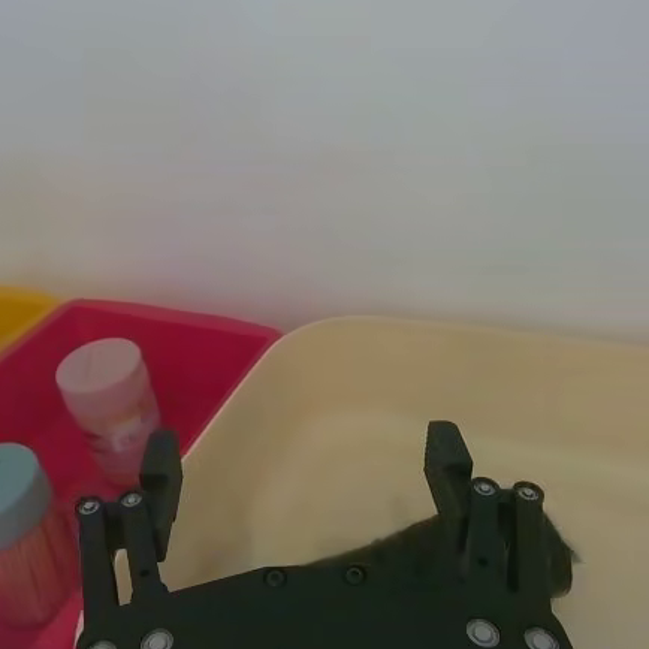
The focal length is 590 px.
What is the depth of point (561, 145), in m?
0.297
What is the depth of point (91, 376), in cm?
33.2
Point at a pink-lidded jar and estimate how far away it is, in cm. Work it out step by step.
Location: (103, 385)
Edge pixels: (79, 424), (154, 399)
Size in the image = sqrt((154 - 79)^2 + (424 - 399)^2) = 79 px
Physical size: about 4.4 cm
Depth = focal length * physical size / size in the image = 590 * 4.4 / 79 = 32.9 cm
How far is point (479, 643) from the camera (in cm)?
9.8
